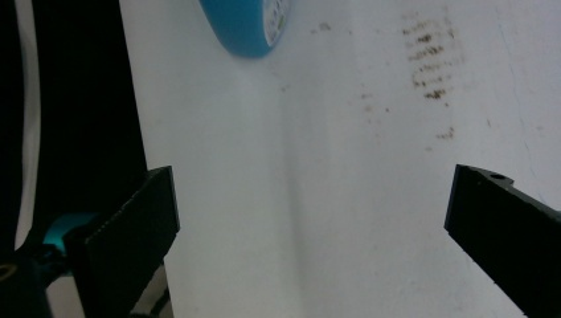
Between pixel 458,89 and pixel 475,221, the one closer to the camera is pixel 475,221.
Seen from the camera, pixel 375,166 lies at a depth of 227 mm.
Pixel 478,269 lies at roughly 222 mm from the camera.
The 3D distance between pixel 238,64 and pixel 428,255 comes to 213 mm.
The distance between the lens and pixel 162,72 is 235 mm.
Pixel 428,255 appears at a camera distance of 223 mm.
